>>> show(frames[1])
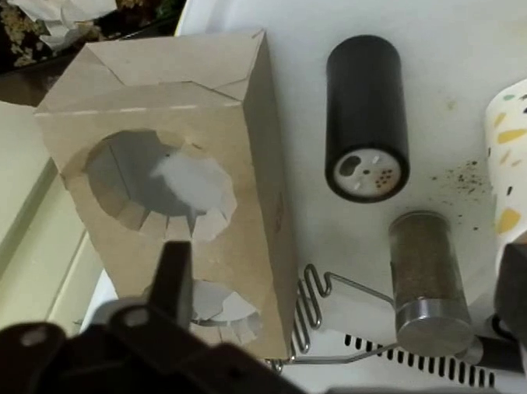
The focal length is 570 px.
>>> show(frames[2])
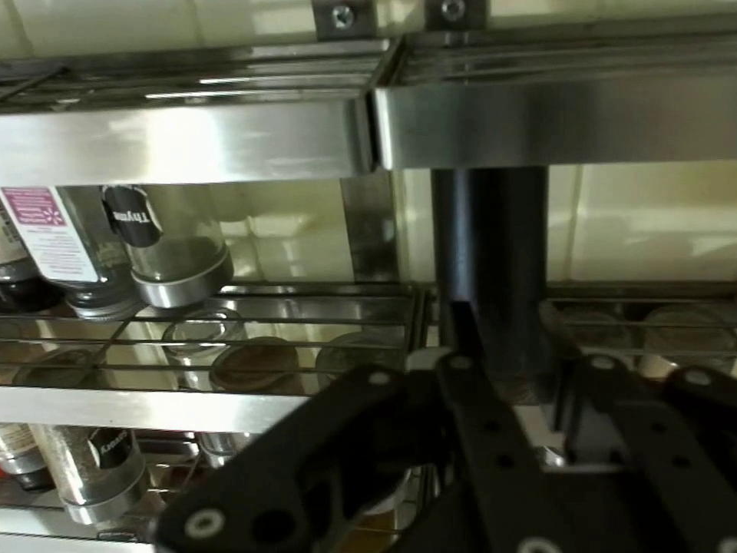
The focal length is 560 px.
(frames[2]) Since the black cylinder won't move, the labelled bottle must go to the right in the image to meet it.
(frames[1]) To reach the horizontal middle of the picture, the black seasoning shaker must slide left.
